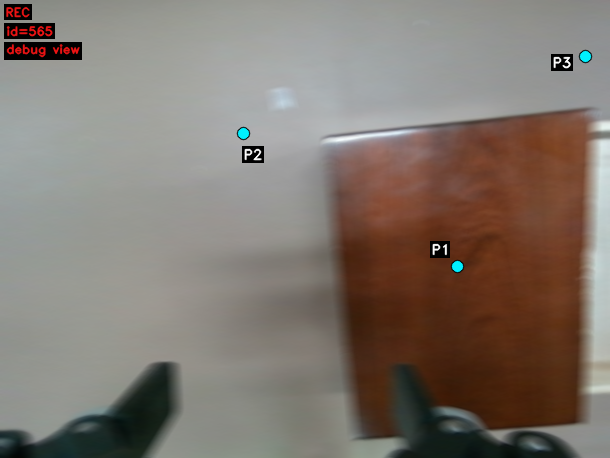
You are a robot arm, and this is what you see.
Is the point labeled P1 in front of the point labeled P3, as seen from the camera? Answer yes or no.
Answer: Yes
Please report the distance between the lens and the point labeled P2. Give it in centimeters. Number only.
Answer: 56.5
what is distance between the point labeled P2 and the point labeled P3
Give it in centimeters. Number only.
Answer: 51.1
